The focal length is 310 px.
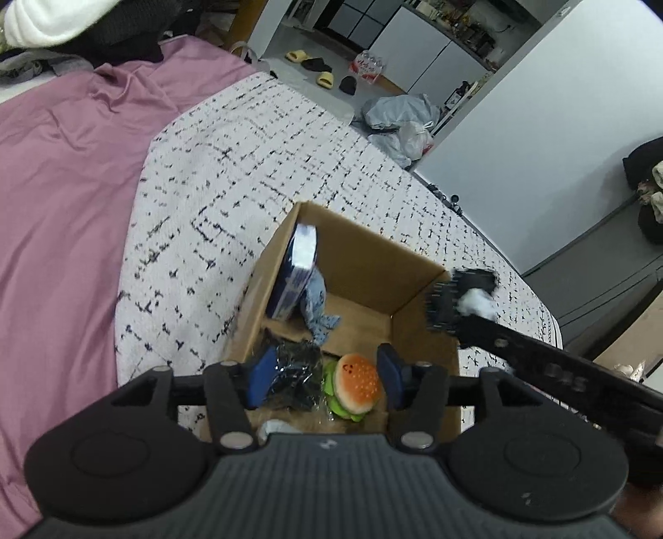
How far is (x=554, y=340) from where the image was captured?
22.07 inches

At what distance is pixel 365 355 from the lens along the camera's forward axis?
0.288 m

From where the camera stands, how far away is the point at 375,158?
527mm

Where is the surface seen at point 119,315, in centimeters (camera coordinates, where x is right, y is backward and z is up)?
(-15.0, -18.4, -2.7)

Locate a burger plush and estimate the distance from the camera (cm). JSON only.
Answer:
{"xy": [356, 384], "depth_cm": 23.2}

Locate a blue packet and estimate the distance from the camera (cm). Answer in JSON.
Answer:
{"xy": [296, 273], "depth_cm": 22.2}

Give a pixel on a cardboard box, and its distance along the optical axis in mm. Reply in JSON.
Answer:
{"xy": [373, 266], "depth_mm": 276}

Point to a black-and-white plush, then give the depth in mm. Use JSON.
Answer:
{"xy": [481, 304], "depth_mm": 179}

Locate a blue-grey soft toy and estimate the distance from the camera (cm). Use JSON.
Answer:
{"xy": [319, 302], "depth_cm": 25.9}

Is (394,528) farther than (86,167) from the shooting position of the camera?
No

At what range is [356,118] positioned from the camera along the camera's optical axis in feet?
5.092

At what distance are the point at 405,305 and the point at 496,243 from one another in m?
1.487

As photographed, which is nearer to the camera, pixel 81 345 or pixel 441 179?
pixel 81 345

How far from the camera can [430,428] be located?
64mm

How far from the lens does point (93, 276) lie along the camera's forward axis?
0.205m

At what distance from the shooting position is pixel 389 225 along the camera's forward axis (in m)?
0.453

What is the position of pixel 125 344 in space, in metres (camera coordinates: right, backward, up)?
(-0.141, -0.178, -0.047)

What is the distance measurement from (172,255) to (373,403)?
204 millimetres

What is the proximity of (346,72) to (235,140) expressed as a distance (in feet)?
6.801

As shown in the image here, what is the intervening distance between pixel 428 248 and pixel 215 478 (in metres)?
0.465

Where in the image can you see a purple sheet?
(62,186)

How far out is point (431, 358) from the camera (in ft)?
0.797

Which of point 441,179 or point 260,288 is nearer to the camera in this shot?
point 260,288
